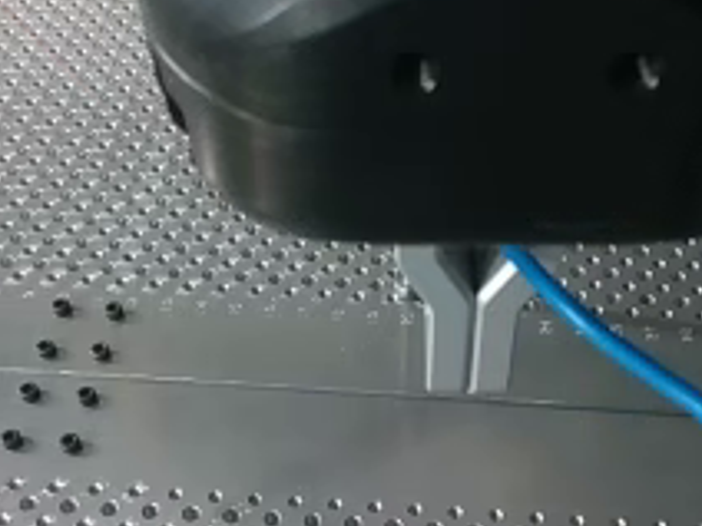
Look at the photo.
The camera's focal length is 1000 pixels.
[request] Report the depth value at the surface at 44,494.
1: 216 cm
2: 24 cm
3: 50 cm
4: 104 cm
[reply] 3
[request] Report the point-to-point distance between the surface at 147,173 and the surface at 44,494.
1: 55 cm
2: 24 cm
3: 36 cm
[reply] 2
[request] What's the camera depth reading for the surface at 28,213?
1: 64 cm
2: 128 cm
3: 181 cm
4: 90 cm
[reply] 1
